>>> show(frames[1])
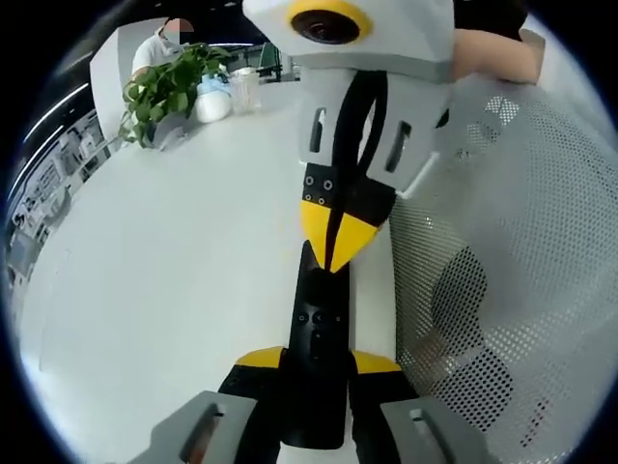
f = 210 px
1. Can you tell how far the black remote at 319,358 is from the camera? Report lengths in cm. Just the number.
10.7
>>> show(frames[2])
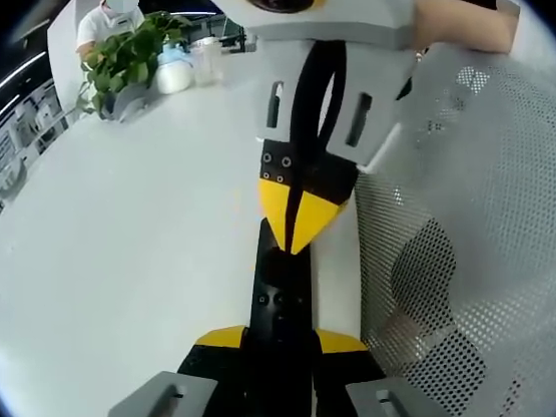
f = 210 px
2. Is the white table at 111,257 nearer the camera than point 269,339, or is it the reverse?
point 269,339
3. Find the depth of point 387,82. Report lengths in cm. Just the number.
6.9
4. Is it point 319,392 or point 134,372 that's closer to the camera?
point 319,392
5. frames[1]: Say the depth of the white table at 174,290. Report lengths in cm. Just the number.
14.7
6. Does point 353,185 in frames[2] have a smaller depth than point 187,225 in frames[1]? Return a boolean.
true
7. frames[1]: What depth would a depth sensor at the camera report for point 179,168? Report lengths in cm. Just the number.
27.9
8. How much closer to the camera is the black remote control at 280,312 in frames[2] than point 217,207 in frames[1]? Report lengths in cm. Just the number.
10.5
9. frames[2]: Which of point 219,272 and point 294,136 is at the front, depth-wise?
point 294,136
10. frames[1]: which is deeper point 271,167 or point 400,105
point 271,167
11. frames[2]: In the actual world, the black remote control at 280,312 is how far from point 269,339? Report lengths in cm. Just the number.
1.6
